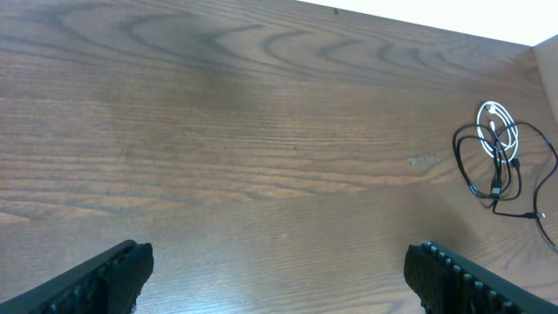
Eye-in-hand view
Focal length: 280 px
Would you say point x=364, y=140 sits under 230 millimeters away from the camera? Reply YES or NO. NO
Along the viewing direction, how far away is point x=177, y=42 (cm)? 41.2 centimeters.
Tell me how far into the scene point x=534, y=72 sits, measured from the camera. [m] 0.762 meters from the camera.
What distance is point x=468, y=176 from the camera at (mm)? Its depth is about 570 millimeters.
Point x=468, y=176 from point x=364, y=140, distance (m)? It's about 0.256 meters.
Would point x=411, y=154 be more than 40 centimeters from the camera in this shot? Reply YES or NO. YES
